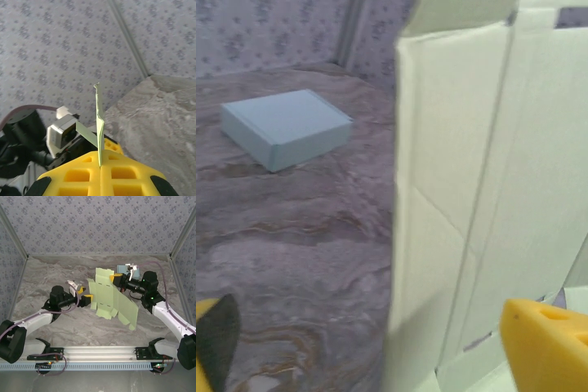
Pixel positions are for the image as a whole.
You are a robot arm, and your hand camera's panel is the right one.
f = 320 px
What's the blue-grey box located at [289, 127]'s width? approximately 0.17 metres
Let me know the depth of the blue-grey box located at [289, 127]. approximately 0.41 metres
